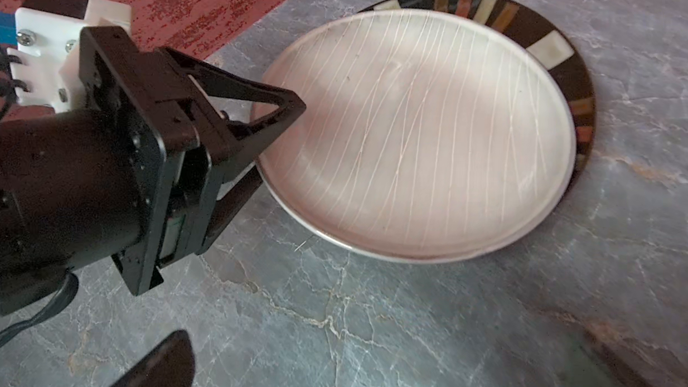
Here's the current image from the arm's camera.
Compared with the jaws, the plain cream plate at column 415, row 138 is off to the right.
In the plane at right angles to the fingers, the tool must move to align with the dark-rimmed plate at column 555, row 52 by 5.4 inches to the right and 0.7 inches up.
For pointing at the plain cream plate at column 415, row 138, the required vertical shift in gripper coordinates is down.
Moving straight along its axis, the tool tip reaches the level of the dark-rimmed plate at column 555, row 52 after 8.3 inches.
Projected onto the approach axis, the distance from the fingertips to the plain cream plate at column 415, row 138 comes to 6.7 inches.
